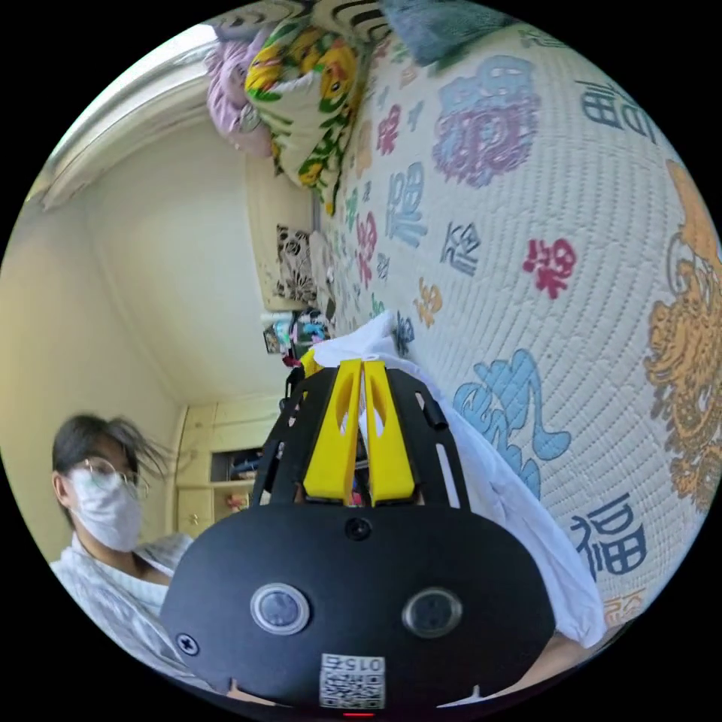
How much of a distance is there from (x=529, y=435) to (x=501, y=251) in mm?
180

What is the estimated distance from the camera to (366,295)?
60.9 cm

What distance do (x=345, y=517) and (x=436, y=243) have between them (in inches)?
12.31

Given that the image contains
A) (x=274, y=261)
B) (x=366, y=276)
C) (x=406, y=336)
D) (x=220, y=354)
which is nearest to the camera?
(x=406, y=336)

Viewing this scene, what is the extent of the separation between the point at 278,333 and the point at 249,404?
4.591 ft

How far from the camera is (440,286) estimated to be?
0.884 feet

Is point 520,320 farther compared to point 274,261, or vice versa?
point 274,261

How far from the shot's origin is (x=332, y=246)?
1.087 meters

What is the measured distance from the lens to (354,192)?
56.0 cm

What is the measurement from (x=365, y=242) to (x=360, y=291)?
170mm

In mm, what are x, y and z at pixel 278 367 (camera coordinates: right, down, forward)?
(-1147, 9, 2705)

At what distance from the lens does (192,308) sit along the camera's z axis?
1.838 metres

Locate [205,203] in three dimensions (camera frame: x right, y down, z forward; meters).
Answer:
(-1.426, -1.466, 1.236)

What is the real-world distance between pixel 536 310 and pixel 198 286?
101.48 inches

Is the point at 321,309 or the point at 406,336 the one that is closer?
the point at 406,336

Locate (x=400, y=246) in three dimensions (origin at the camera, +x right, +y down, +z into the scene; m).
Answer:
(0.068, -0.223, 0.354)

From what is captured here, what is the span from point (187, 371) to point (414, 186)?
3.232m

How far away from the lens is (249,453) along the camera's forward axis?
2491 millimetres

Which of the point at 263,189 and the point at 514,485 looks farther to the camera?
the point at 263,189

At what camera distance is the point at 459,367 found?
0.260 m

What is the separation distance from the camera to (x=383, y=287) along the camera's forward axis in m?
0.466

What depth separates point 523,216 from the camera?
0.406 feet

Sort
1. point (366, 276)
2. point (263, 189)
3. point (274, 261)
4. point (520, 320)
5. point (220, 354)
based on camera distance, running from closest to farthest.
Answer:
point (520, 320), point (366, 276), point (263, 189), point (274, 261), point (220, 354)
